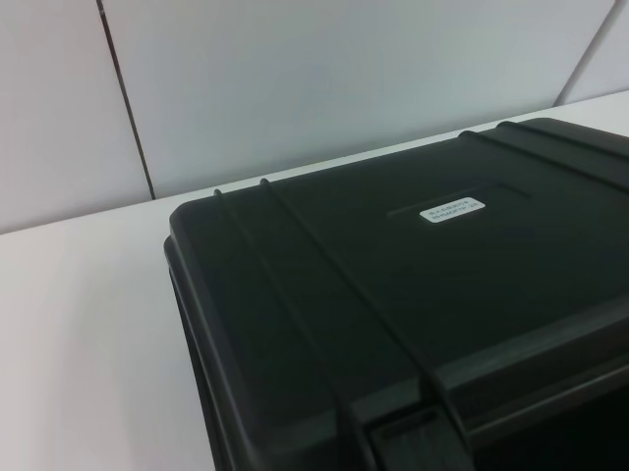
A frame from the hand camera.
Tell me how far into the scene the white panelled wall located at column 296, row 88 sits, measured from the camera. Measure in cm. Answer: ~43.2 centimetres
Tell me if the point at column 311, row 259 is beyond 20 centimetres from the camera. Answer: yes
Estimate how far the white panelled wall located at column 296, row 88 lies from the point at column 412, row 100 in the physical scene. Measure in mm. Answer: ~116 millimetres
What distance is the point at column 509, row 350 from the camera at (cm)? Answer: ~21.7 centimetres
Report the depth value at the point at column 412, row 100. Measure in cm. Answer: ~49.9 centimetres
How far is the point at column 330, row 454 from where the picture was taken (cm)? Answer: ~20.0 centimetres
